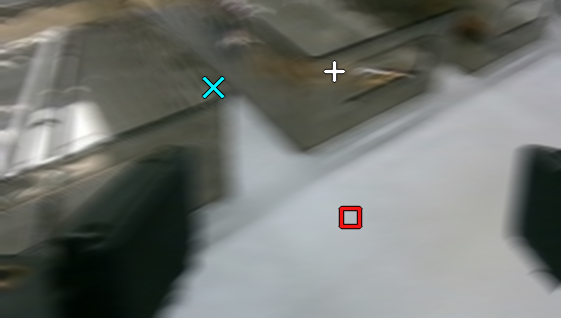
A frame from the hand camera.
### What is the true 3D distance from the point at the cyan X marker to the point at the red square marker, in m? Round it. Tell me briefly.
Close to 0.11 m.

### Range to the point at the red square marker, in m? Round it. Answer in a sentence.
It's 0.26 m away.

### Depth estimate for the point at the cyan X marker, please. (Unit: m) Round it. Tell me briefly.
Looks like 0.23 m.

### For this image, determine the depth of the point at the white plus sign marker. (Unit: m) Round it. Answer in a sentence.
It's about 0.26 m away.

